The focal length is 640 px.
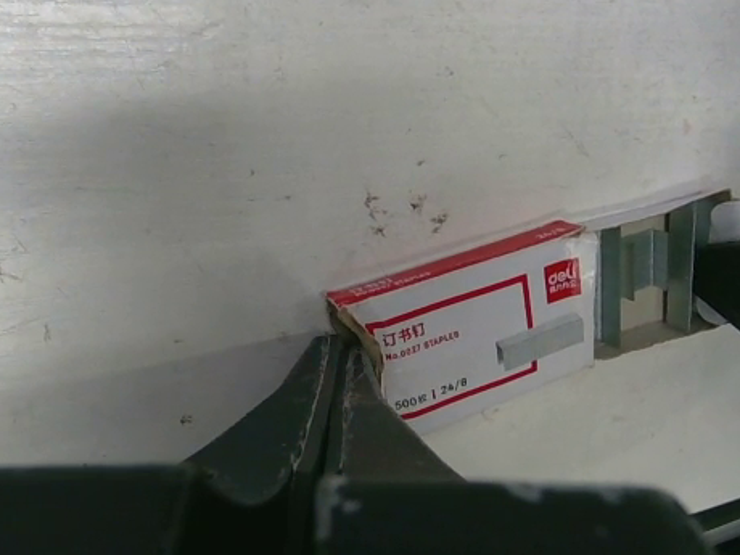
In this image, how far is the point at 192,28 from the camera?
0.404 ft

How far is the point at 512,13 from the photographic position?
148mm

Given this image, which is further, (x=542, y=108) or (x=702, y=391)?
(x=702, y=391)

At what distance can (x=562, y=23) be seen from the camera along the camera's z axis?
15.3 centimetres

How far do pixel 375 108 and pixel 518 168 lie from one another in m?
0.04

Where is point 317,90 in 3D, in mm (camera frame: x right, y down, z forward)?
(-11, -40, 135)

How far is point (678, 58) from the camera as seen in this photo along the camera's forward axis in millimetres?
169

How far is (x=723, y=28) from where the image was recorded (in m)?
0.17

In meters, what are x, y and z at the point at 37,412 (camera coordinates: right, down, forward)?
(-0.069, 0.028, 0.130)

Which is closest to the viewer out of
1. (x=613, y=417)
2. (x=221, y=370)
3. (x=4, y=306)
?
(x=4, y=306)

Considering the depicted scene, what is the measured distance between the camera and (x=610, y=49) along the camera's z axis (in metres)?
0.16

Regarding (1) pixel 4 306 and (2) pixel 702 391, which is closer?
(1) pixel 4 306

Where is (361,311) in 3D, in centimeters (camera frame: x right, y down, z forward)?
(-0.2, 0.8, 14.2)

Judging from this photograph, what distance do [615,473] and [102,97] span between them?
181mm

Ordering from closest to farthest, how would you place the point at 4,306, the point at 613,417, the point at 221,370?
the point at 4,306
the point at 221,370
the point at 613,417

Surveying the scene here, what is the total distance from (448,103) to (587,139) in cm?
4.2

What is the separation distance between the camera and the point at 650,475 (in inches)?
8.18

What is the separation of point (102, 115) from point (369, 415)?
0.254 ft

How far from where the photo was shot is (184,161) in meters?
0.13

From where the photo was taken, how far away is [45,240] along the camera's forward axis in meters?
0.12

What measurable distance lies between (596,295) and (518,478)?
0.06m

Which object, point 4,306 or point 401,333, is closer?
point 4,306
